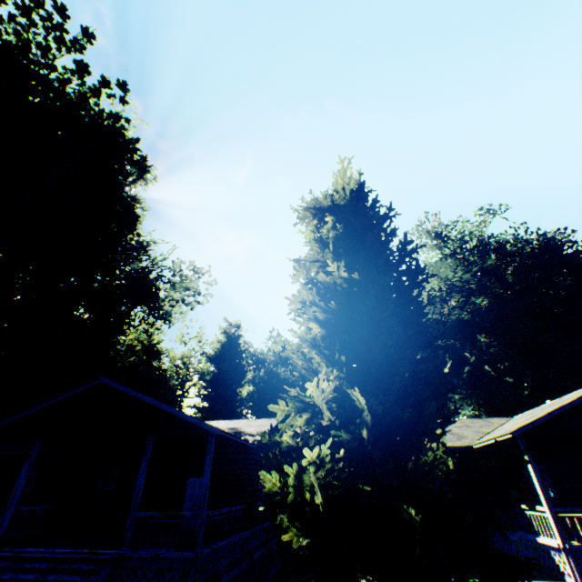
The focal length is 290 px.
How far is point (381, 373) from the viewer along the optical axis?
7.45 m

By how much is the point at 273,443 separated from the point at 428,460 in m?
4.32

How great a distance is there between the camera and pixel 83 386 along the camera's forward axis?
12.3 metres

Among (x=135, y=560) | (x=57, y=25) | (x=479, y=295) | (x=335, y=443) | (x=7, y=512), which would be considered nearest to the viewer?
(x=335, y=443)

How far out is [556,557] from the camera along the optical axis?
1044 centimetres

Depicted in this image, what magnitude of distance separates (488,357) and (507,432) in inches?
616

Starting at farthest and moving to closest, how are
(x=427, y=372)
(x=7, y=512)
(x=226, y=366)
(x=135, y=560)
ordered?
(x=226, y=366)
(x=7, y=512)
(x=135, y=560)
(x=427, y=372)

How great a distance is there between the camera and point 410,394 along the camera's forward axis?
6.82 m

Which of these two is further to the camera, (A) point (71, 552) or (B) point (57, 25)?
(B) point (57, 25)

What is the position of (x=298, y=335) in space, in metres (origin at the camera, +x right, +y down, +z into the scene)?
(0.22, 1.25, 8.25)

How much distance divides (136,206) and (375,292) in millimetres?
33750

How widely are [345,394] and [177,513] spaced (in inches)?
313

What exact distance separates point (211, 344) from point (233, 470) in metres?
30.0

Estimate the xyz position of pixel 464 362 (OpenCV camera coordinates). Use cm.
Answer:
(1570, 647, 2638)

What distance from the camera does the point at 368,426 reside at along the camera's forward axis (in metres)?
5.30

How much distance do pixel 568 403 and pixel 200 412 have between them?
3777 centimetres

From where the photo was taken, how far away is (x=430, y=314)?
1128 inches

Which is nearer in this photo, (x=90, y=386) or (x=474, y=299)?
(x=90, y=386)

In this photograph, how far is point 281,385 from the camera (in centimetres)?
5475

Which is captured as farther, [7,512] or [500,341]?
[500,341]

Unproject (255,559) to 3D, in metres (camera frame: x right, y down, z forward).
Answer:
(-1.07, 8.01, 8.67)

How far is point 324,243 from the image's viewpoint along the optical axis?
32.6ft

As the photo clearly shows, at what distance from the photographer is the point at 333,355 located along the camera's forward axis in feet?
25.1
